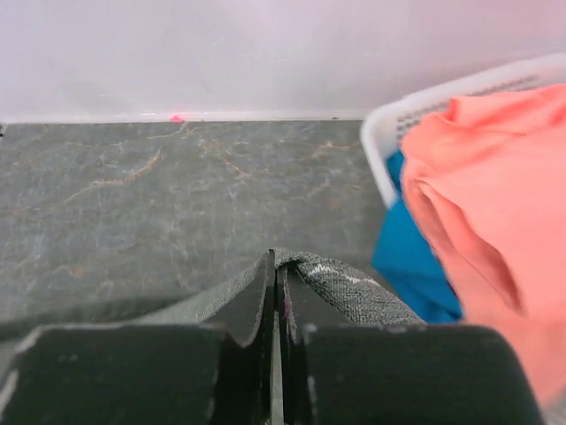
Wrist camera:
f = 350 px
| the salmon-pink cloth seen at (478, 195) camera depth | 13.5 inches |
| estimated depth of the blue cloth seen at (410, 266) | 12.4 inches |
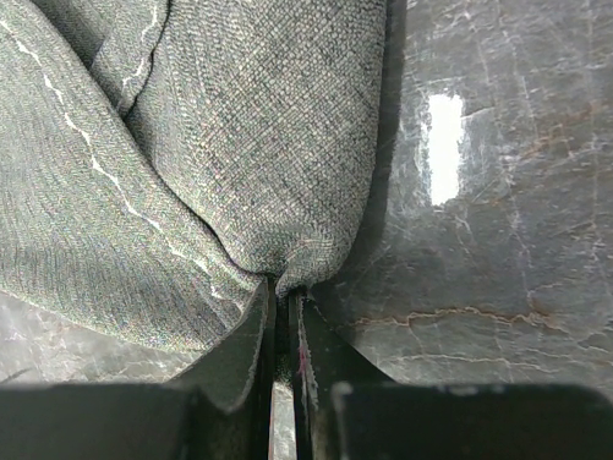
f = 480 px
| pixel (122, 185) camera depth | 6.7 inches |
| estimated depth of the cloth seen at (258, 94) | 5.2 inches |
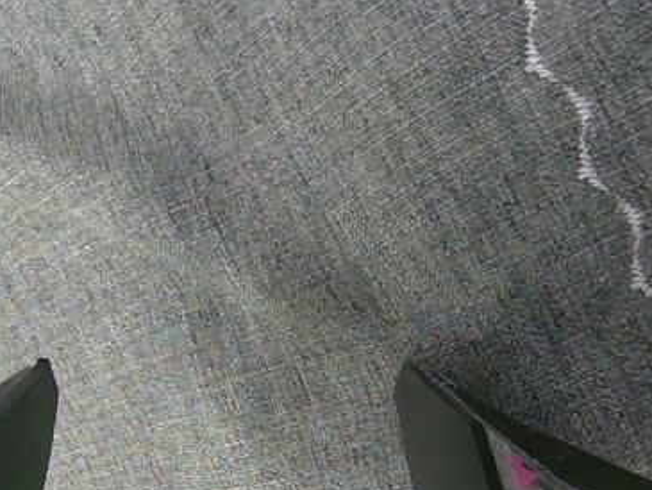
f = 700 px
| the midpoint seen at (224, 374) camera depth | 6.9 inches |
| estimated depth of pixel (495, 444) | 4.0 inches |
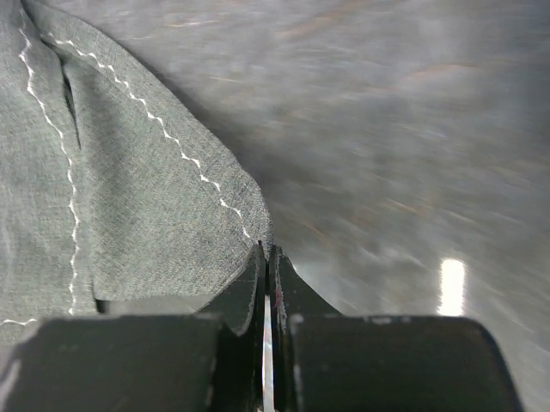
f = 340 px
| the napkin seen at (129, 172) camera depth | 9.3 inches |
| estimated depth of pixel (522, 76) | 6.3 inches |
